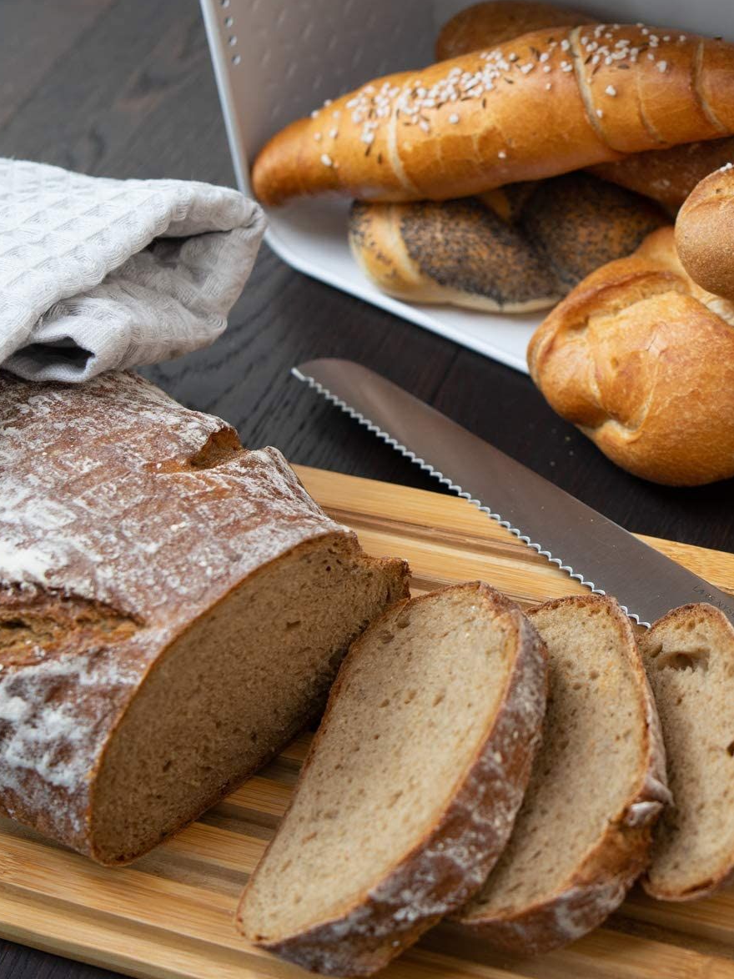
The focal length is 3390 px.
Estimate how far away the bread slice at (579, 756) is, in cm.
95.2
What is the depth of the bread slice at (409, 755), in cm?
96.1
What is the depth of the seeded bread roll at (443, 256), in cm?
113.8
